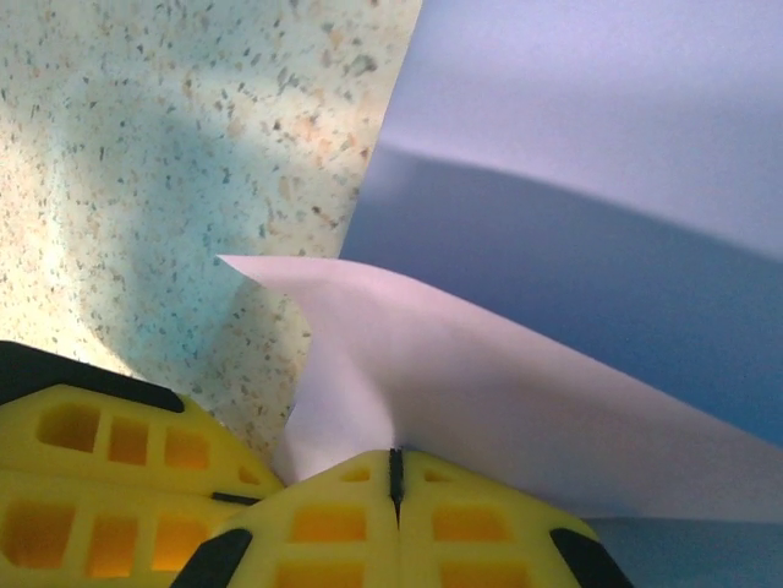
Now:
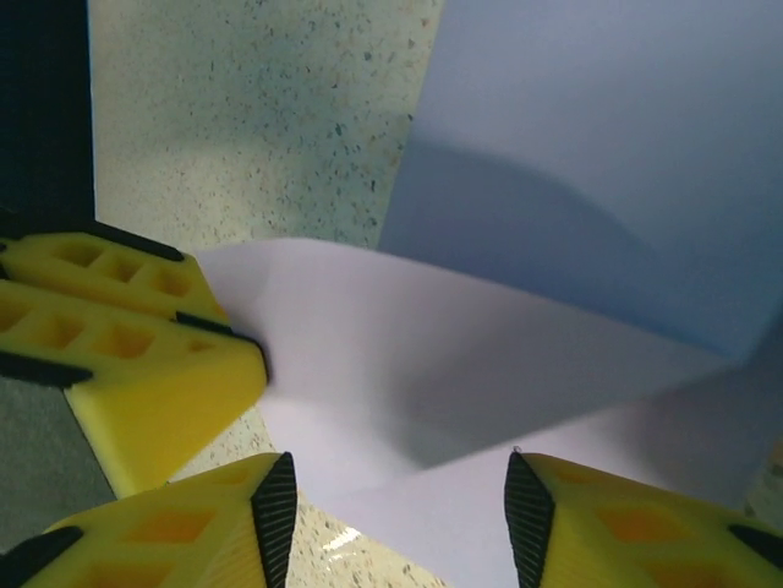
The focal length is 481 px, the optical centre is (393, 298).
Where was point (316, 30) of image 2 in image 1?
out of view
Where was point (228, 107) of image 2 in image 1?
out of view
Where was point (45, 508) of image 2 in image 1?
out of view
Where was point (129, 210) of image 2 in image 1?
out of view
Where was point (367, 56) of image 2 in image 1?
out of view
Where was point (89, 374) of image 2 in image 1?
moved
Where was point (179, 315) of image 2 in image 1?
on the gripper
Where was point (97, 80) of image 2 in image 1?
out of view
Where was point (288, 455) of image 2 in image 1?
on the gripper
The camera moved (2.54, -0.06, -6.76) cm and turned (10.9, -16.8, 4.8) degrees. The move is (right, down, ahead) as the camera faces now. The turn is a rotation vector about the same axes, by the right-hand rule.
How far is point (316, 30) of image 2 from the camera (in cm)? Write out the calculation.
In image 1: out of view, so can't triangulate
Depth by eye ~ 17.8 cm
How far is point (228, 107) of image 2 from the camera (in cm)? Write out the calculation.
In image 1: out of view, so can't triangulate
Depth by eye ~ 24.6 cm
